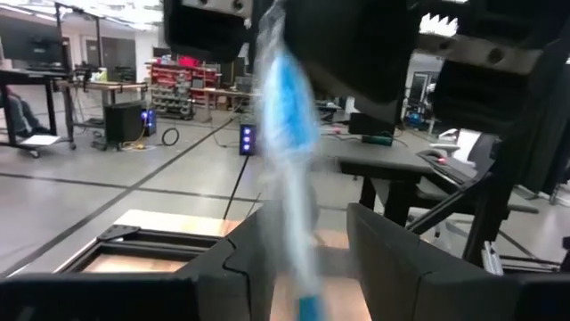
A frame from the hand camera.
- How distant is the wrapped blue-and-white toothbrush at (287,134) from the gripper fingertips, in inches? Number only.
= 2.0
